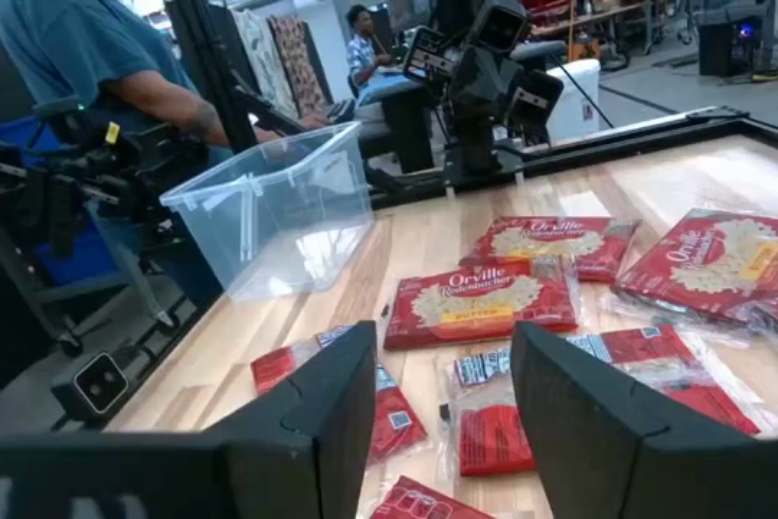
[request] If someone viewed this photo upside down, would the barcode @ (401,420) look higher than the crinkly wrapper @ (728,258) to them?
[reply] yes
[request] In a photo editor, should I drag the crinkly wrapper left or right to bring it horizontally closer to the barcode?
[reply] left
[request] Suppose you tipped the photo onto its side so its top edge faced right. Which of the crinkly wrapper or the barcode would sit nearer the right edge?
[reply] the crinkly wrapper
[request] If you average the pixel positions of the barcode and the crinkly wrapper, is the result to the left or right of the crinkly wrapper?
[reply] left
[request] If the robot kept only the right half of the image, would the popcorn bag @ (522,238) still be visible?
[reply] yes
